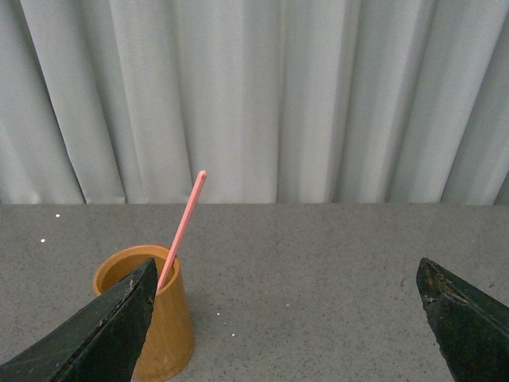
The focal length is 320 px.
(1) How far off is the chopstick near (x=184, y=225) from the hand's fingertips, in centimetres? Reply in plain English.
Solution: The fingertips are 22.4cm from the chopstick near (x=184, y=225).
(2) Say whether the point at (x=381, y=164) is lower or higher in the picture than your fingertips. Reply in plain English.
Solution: In the picture, the point at (x=381, y=164) appears higher than the fingertips.
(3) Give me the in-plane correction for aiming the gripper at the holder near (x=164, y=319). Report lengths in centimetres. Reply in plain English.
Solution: The offset is 9.6cm left and 18.6cm down.
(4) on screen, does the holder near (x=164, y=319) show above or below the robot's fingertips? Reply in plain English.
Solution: The holder near (x=164, y=319) appears below the robot's fingertips in the shot.
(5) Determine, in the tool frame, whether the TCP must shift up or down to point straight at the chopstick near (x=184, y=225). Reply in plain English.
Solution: Go down.
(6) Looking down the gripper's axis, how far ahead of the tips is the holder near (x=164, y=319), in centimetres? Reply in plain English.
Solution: 12.6cm.
